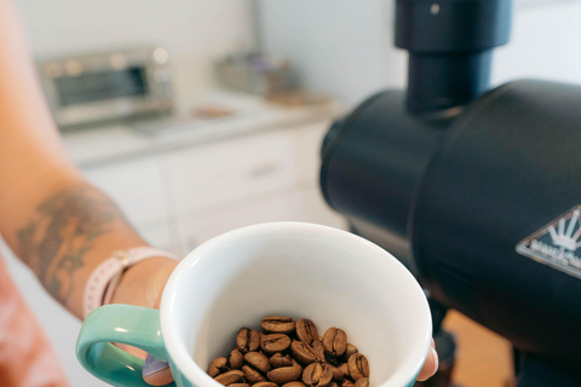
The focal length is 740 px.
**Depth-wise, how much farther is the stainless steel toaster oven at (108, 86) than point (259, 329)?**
136 centimeters

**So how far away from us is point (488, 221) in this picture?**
123 centimeters

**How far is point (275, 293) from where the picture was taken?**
113 centimeters

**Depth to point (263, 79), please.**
271 centimeters

